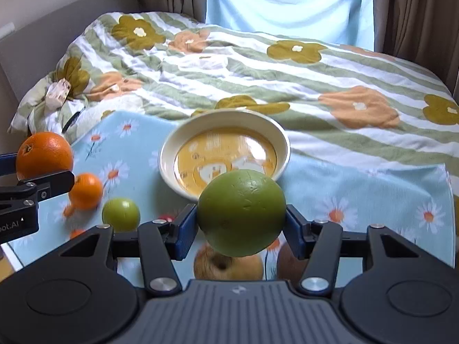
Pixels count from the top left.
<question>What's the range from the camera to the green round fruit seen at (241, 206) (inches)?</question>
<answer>4.6in</answer>
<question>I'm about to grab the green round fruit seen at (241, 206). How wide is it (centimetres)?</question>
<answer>4.5cm</answer>
